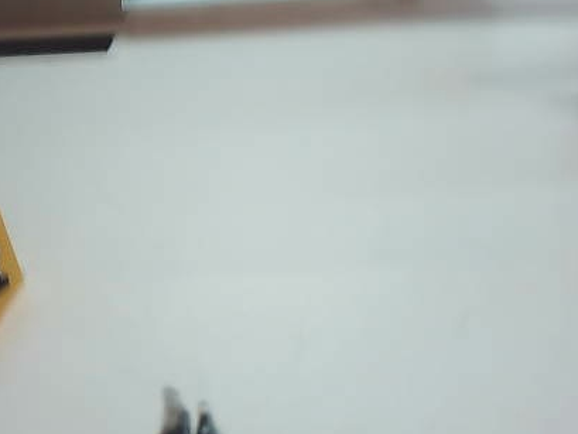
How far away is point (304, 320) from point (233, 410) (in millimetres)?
60

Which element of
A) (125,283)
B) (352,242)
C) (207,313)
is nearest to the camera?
(207,313)

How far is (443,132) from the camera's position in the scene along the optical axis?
46.2cm

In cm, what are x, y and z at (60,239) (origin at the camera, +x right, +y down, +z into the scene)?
(-13.5, 1.3, 37.3)

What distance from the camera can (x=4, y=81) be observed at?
22.43 inches

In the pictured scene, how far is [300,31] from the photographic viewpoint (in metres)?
0.64

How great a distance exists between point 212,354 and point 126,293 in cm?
6.6

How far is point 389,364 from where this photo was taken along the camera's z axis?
0.29 metres

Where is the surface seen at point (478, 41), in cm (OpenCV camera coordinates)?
(17.4, -16.1, 59.5)

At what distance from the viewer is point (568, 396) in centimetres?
27.5

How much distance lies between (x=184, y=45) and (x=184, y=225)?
0.986ft

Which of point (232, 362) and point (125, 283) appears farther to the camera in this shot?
point (125, 283)

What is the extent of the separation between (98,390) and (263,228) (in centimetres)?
13.5

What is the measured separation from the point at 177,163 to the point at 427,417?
247 millimetres

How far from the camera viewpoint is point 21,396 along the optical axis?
281 millimetres

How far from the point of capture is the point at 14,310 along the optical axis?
326 mm

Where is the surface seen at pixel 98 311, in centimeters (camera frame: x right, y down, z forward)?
(-9.6, 4.8, 32.3)

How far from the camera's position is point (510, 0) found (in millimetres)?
683

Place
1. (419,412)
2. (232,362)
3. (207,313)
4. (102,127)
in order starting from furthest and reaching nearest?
1. (102,127)
2. (207,313)
3. (232,362)
4. (419,412)

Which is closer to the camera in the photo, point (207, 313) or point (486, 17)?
point (207, 313)

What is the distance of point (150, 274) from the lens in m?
0.35
